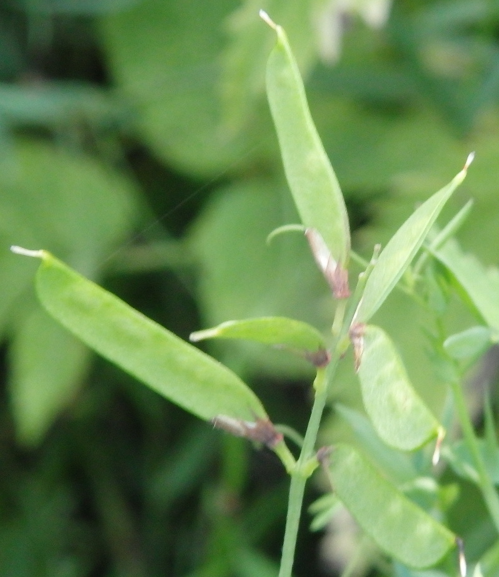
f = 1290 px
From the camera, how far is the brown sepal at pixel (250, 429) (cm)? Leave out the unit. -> 14.5
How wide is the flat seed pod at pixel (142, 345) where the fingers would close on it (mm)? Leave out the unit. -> 6
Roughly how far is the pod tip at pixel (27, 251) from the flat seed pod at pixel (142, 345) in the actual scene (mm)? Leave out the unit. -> 17
